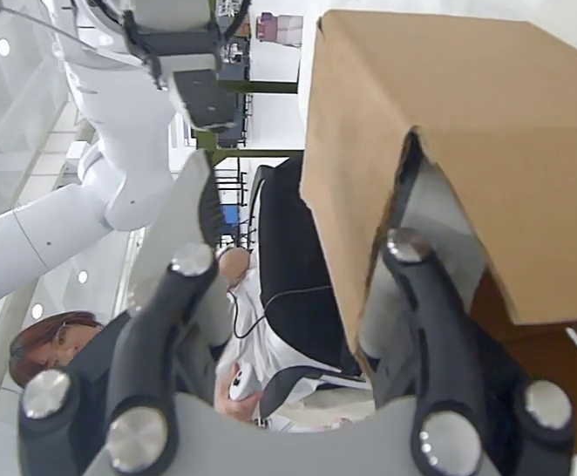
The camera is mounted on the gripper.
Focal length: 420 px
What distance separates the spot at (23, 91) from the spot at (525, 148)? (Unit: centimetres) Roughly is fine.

Around 682 cm, point to point.

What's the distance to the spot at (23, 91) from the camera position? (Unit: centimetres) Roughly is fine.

548 cm.

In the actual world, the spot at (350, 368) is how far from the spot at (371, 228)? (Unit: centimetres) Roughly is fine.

Looks like 85 cm.

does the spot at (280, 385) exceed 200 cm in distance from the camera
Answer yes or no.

no

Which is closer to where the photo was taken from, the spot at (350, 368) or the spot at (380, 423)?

The spot at (380, 423) is in front.

